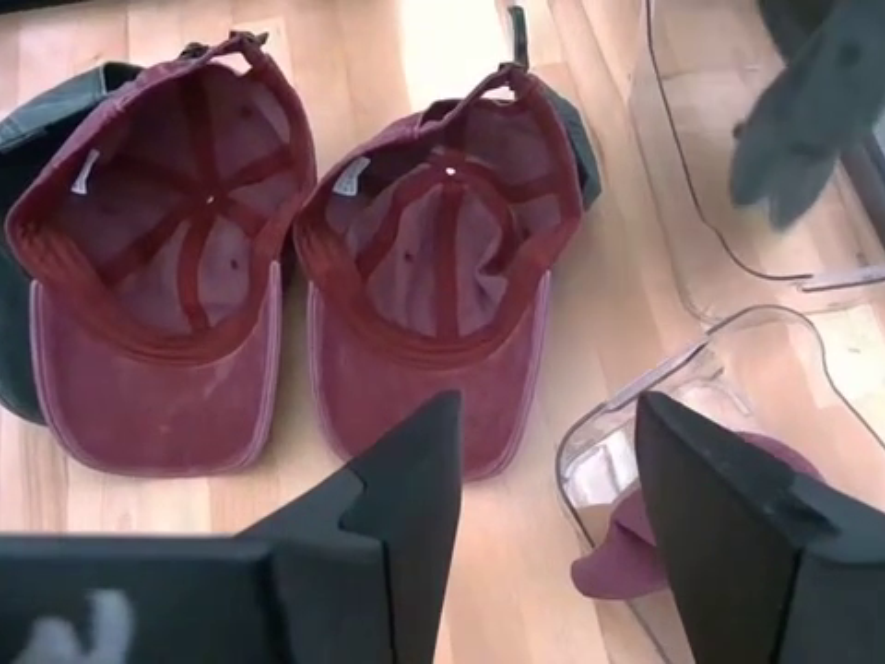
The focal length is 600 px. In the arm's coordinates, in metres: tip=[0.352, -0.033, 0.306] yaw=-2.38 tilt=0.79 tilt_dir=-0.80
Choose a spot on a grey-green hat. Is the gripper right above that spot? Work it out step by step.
Grey-green hat: pixel (821, 93)
Where the gripper would land: (508, 557)
Offset right in the image ≈ 0.158 m
Offset up in the image ≈ 0.210 m
Image right, in the arm's axes = (cos(yaw), sin(yaw)) = (cos(-2.38), sin(-2.38)) = (-0.724, -0.690)
Image up, in the arm's axes = (-sin(yaw), cos(yaw)) = (0.690, -0.724)
Move = offset right · image right + offset up · image up = 0.158 · (-0.724, -0.690) + 0.210 · (0.690, -0.724) = (0.031, -0.261) m
New position = tip + move = (0.352, -0.033) + (0.031, -0.261) = (0.383, -0.294) m
Length of the move = √(0.031² + (-0.261)²) = 0.263 m
Lined up (within 0.02 m)? 0.263 ≥ 0.02, so no
